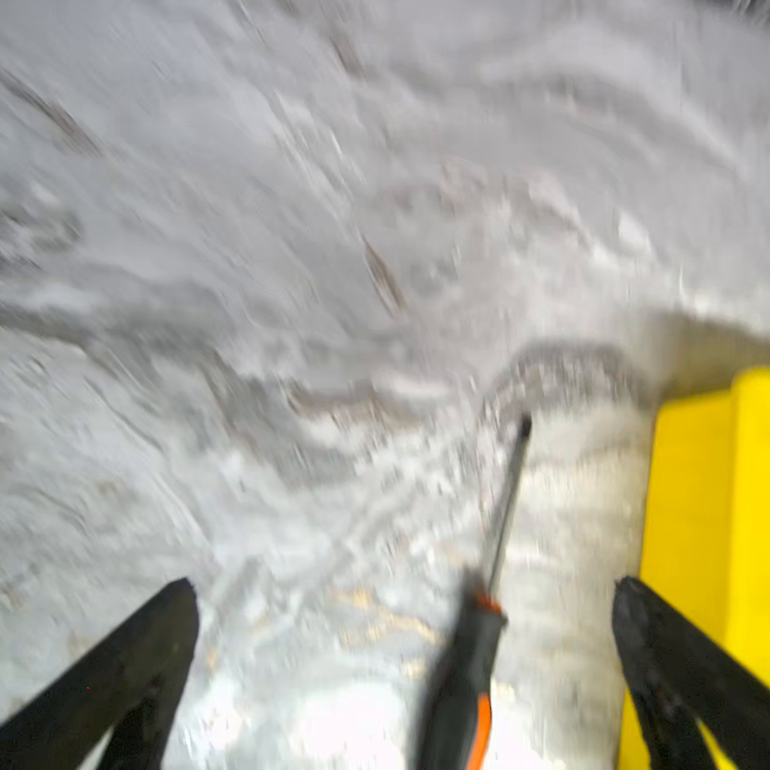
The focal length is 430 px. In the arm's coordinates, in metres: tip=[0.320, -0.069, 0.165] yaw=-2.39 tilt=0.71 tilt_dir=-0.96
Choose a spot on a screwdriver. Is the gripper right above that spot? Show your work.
Screwdriver: at (459, 707)
Spot straight below the gripper: (375, 535)
Error right in the picture ≈ 0.042 m
Error up in the picture ≈ -0.075 m
Picture right, in the arm's axes = (cos(yaw), sin(yaw)) = (cos(-2.39), sin(-2.39)) = (-0.731, -0.683)
Picture up, in the arm's axes = (-sin(yaw), cos(yaw)) = (0.683, -0.731)
Move = error right × picture right + error up × picture up = 0.042 × (-0.731, -0.683) + (-0.075) × (0.683, -0.731) = (-0.082, 0.026) m
Target = tip + move = (0.320, -0.069) + (-0.082, 0.026) = (0.238, -0.043) m
Length of the move = √((-0.082)² + 0.026²) = 0.086 m
Lined up (within 0.02 m)? 0.086 ≥ 0.02, so no
